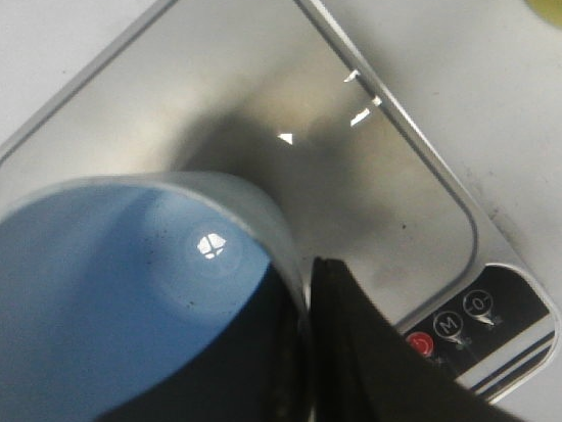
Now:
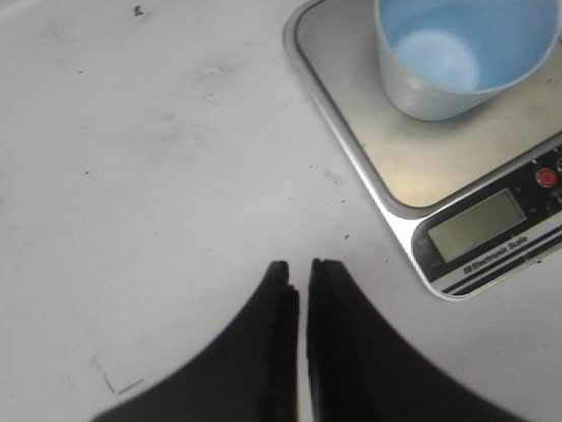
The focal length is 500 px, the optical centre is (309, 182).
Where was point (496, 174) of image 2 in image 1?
hidden
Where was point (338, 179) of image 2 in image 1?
hidden
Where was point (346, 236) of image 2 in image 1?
out of view
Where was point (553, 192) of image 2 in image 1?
[430, 364]
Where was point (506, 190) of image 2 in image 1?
hidden
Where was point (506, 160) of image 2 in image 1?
hidden
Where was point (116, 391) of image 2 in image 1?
out of view
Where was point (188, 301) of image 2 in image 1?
out of view
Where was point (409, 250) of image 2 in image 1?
out of view
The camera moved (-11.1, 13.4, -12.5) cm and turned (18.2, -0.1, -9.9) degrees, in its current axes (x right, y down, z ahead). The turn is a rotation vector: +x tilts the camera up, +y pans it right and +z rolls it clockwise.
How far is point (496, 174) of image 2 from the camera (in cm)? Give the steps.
In image 1: hidden, so can't triangulate
Estimated depth ≈ 28.3 cm
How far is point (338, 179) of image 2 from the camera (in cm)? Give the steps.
In image 1: hidden, so can't triangulate
Estimated depth ≈ 32.2 cm
